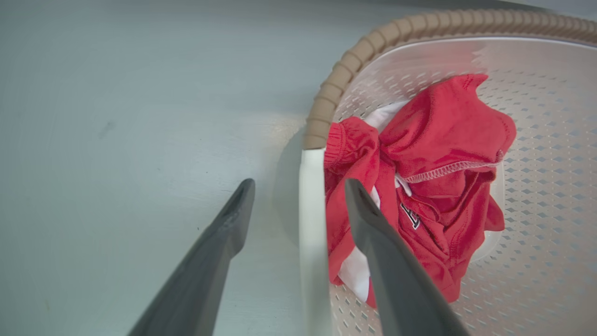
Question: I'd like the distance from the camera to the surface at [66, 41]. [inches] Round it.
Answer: 8 inches

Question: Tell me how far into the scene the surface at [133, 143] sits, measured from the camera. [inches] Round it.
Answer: 8 inches

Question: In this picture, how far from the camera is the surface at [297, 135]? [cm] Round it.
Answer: 23 centimetres

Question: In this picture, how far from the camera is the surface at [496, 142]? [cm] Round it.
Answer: 16 centimetres

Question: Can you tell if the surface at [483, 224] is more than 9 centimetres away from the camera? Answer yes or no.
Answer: yes

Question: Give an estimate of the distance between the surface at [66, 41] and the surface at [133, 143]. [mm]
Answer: 115 millimetres

